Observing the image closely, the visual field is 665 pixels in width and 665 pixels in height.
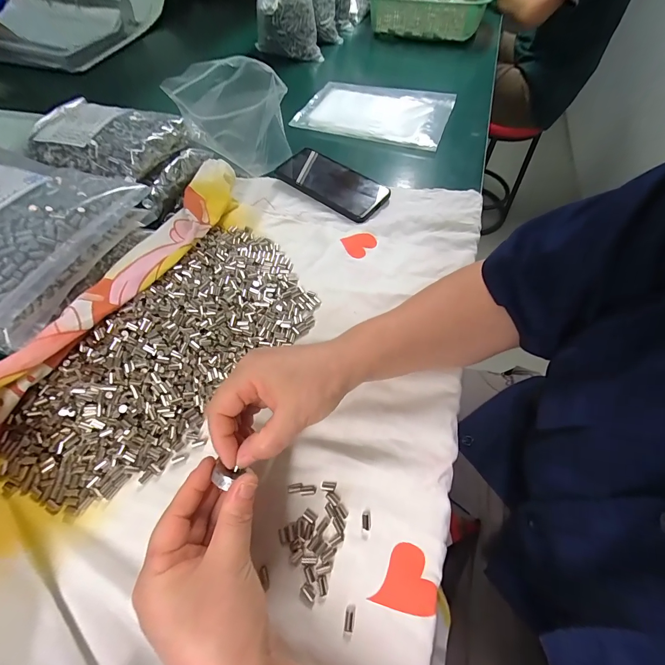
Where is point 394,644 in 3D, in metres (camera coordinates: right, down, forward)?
(0.041, 0.207, 0.223)

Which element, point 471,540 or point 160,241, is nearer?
point 160,241

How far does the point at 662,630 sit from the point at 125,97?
1.268m

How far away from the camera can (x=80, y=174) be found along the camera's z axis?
1.155 feet

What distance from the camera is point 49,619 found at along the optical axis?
21.5 cm

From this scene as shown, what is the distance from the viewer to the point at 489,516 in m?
0.398

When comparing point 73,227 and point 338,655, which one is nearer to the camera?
point 338,655

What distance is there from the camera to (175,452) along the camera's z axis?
28.9cm

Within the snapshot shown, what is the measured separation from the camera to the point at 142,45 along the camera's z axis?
87.5 centimetres

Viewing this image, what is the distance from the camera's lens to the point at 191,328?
1.078 feet

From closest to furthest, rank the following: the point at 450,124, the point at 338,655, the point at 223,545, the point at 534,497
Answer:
1. the point at 223,545
2. the point at 338,655
3. the point at 534,497
4. the point at 450,124

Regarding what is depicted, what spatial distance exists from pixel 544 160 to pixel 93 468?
1.621 m

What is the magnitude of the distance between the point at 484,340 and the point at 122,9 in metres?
1.140

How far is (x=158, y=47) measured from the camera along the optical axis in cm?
90.0

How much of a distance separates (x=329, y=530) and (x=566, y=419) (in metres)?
0.190

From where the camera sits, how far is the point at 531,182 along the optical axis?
1400 mm

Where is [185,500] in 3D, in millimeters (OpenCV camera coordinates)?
(-92, 105, 211)

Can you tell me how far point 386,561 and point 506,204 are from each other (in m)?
1.651

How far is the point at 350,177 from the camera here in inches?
19.38

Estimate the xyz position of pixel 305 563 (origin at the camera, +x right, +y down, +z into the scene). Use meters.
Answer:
(-0.020, 0.168, 0.245)

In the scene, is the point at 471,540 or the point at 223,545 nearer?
the point at 223,545

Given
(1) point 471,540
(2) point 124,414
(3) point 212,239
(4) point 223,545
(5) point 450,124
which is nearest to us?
(4) point 223,545

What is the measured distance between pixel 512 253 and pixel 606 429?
14.9 centimetres
